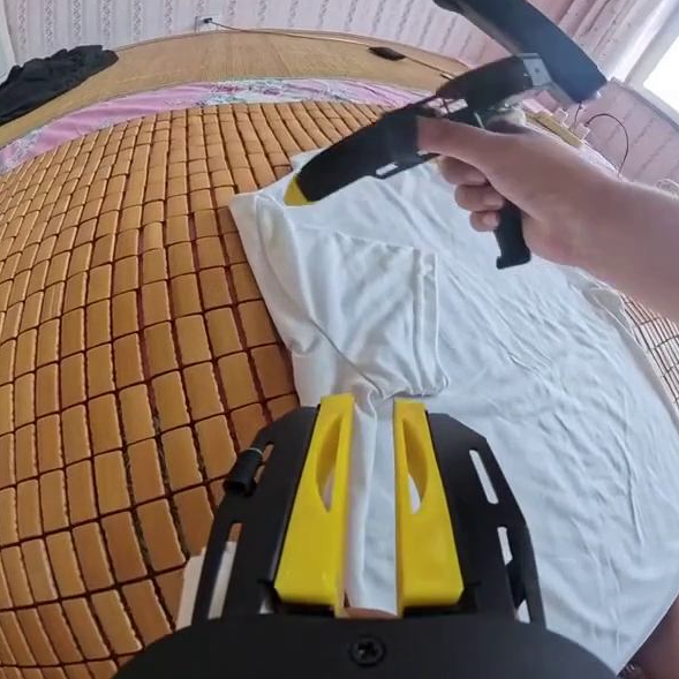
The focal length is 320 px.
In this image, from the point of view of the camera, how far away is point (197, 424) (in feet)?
0.603

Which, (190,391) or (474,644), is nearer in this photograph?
(474,644)

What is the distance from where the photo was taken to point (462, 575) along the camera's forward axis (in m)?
0.053

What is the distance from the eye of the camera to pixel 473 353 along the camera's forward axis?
0.824 feet

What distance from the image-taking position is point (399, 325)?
9.91 inches

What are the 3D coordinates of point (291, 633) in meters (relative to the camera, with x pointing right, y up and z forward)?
(-0.010, -0.050, 0.041)

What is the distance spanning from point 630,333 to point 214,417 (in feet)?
1.502

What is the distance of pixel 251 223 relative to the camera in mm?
284

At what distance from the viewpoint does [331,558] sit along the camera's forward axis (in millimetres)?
60

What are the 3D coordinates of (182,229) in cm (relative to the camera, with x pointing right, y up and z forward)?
(-14.0, 10.0, 27.1)

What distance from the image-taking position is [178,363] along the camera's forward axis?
0.672ft

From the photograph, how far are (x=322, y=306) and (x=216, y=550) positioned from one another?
0.201 metres

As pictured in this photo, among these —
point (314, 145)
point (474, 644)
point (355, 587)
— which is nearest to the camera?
point (474, 644)

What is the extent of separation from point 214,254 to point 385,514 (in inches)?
9.19

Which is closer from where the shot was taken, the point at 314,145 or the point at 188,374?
the point at 188,374

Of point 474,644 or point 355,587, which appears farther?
point 355,587

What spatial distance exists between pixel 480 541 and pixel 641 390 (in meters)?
0.381

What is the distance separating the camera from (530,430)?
22.0cm

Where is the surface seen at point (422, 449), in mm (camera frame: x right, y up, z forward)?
(24, -32, 89)

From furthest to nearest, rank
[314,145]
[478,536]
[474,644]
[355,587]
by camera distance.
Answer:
[314,145] > [355,587] > [478,536] > [474,644]

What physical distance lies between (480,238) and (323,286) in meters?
0.208

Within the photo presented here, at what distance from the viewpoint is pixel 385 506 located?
0.169 meters

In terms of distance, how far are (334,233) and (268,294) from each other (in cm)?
9.7
